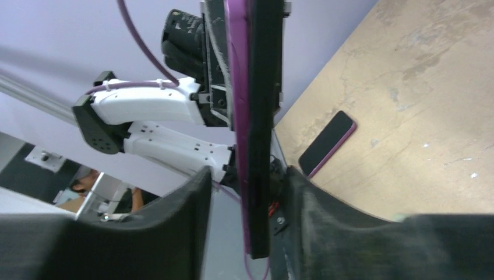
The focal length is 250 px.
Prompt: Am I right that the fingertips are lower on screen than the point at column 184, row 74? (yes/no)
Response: Yes

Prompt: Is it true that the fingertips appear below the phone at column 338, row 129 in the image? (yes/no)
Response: Yes

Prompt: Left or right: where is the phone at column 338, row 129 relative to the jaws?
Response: Right

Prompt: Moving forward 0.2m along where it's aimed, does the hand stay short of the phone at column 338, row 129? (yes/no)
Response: Yes

